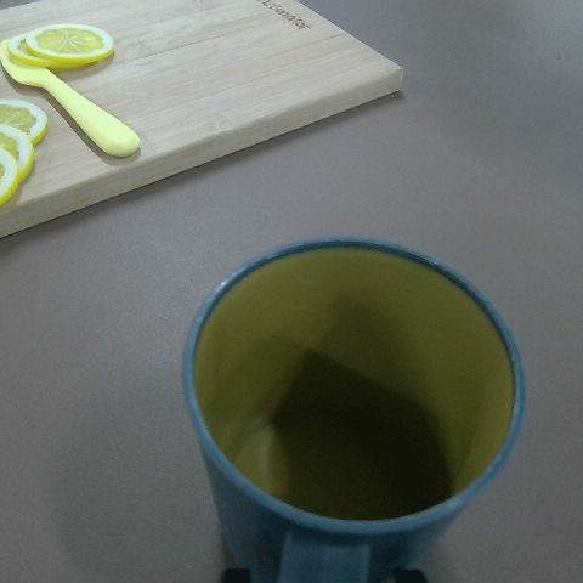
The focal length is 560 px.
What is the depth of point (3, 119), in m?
0.330
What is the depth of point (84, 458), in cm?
21.8
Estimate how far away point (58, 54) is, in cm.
36.6
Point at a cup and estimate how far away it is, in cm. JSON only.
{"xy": [356, 385], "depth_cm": 20.2}
